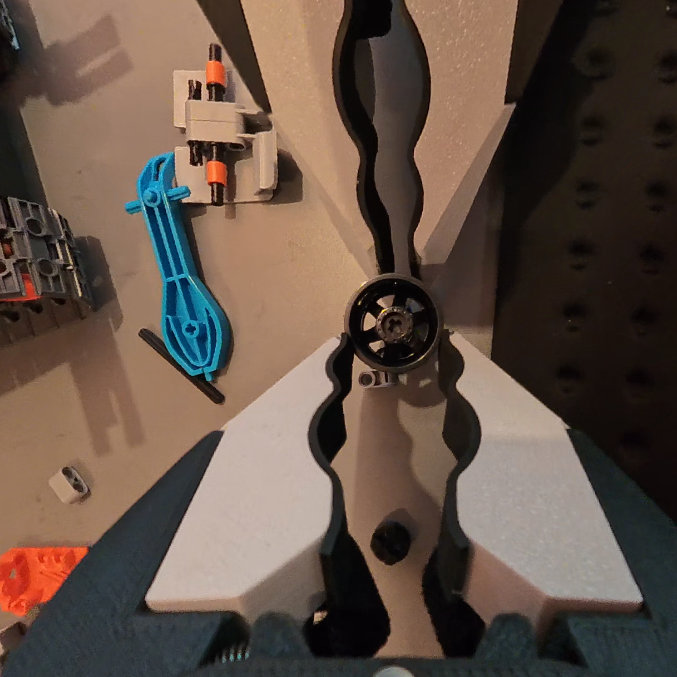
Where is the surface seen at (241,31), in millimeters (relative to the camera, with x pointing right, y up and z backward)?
(-21, 71, -118)

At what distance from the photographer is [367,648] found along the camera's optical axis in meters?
0.172

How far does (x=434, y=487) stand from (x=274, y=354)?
0.289 feet

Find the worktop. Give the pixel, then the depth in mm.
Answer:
(36, 429), 223 mm

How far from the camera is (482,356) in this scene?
4.51 inches

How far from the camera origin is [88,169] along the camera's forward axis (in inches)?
8.90

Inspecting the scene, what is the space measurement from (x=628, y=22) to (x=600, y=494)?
0.166m

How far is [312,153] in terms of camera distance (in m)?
0.130

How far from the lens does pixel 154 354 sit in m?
0.211

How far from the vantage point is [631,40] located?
0.152 m

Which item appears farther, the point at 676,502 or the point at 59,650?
the point at 676,502

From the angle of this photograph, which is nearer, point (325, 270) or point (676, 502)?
point (676, 502)

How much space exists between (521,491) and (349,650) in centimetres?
14.4

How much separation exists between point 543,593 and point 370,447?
0.129 metres

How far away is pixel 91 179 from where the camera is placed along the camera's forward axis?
22.5cm

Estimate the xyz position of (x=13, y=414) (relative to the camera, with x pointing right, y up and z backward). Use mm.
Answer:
(-147, -38, -226)

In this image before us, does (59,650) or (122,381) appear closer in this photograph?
(59,650)

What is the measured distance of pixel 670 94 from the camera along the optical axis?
14.7cm

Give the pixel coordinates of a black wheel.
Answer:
[393, 326]
